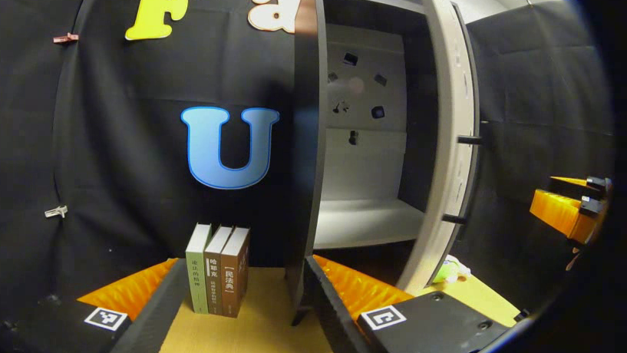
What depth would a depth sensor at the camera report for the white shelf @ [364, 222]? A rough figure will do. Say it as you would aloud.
sixty-two centimetres
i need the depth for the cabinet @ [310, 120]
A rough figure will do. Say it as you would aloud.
forty-seven centimetres
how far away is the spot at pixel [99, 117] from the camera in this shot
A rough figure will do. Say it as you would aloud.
fifty-six centimetres
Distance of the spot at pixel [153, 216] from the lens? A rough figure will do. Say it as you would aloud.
seventy-five centimetres
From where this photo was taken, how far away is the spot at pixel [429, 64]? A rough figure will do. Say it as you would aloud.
sixty-two centimetres
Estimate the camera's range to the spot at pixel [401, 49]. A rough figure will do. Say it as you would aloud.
seventy-three centimetres
